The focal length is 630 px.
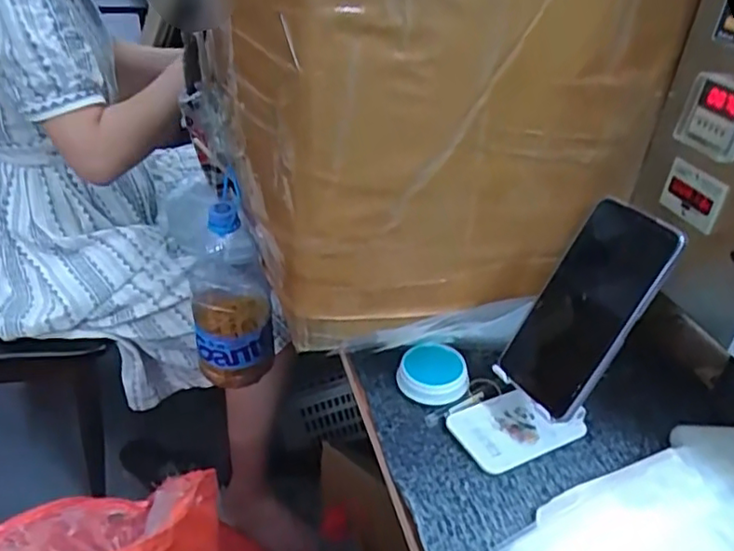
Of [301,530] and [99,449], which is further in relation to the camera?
[99,449]

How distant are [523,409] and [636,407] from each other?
108mm

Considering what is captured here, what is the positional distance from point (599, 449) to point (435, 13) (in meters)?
0.362

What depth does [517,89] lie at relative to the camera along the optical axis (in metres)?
0.473

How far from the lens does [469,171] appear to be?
501 millimetres

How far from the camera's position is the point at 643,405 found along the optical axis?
556mm

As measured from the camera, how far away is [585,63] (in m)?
0.476

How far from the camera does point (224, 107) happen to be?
0.601m

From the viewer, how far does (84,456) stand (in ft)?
4.041

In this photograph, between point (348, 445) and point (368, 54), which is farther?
point (348, 445)

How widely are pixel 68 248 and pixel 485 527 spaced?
2.701ft

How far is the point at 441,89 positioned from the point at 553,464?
11.95 inches

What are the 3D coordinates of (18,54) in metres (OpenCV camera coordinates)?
(-0.466, -0.296, 0.837)

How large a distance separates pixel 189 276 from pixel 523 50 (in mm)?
685

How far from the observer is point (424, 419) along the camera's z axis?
1.717 feet

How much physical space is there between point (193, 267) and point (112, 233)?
0.488ft

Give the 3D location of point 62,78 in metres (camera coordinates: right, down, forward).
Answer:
(-0.412, -0.267, 0.849)

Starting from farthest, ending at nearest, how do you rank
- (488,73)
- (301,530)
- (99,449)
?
(99,449) → (301,530) → (488,73)

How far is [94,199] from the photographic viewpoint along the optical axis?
100.6 cm

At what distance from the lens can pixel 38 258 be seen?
1.002 m

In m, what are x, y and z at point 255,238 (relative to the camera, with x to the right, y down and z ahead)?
(-0.135, -0.045, 0.759)

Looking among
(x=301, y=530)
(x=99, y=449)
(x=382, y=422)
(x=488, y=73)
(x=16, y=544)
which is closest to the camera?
(x=488, y=73)

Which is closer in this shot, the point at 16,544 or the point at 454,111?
the point at 454,111
